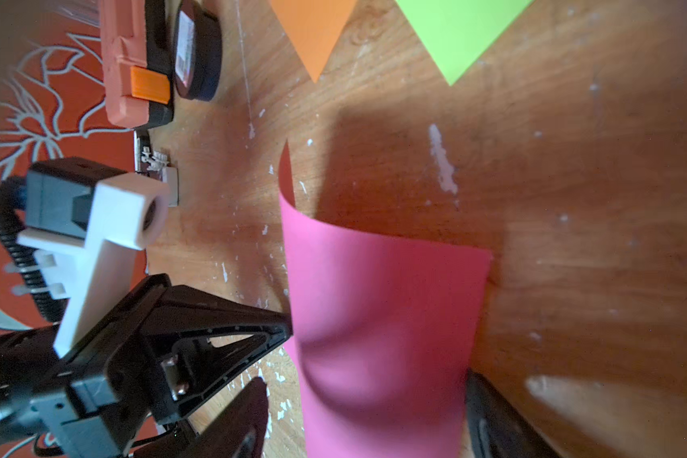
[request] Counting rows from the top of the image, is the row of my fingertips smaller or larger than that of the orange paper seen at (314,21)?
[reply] larger
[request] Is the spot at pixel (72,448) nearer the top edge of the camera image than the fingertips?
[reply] nope
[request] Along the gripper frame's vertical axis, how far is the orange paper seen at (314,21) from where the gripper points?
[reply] up 4.8in
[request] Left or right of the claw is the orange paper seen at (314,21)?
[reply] left
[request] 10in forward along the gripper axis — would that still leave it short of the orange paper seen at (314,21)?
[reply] nope
